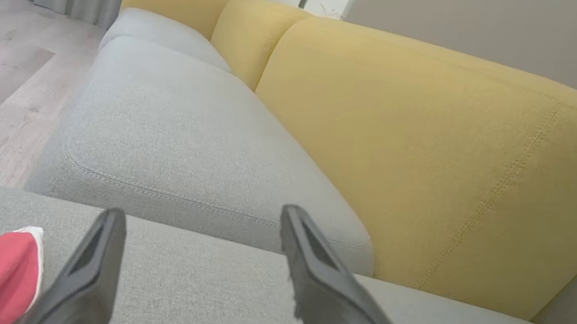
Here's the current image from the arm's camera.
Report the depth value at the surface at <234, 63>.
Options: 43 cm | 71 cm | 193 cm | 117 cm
193 cm
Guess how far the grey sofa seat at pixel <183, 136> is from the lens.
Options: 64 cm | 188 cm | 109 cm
64 cm
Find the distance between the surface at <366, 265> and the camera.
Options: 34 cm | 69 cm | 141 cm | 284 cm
69 cm
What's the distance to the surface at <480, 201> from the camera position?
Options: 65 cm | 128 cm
65 cm
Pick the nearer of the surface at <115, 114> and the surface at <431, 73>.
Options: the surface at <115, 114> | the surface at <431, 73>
the surface at <115, 114>
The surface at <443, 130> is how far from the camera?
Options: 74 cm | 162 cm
74 cm
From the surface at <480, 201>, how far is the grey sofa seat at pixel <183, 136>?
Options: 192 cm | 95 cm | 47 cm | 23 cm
47 cm
